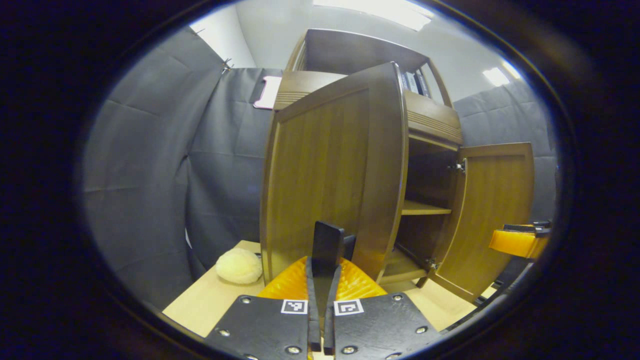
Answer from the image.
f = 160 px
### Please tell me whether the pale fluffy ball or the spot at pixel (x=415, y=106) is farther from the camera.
It would be the pale fluffy ball.

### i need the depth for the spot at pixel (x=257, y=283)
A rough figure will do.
I'd estimate 45 centimeters.

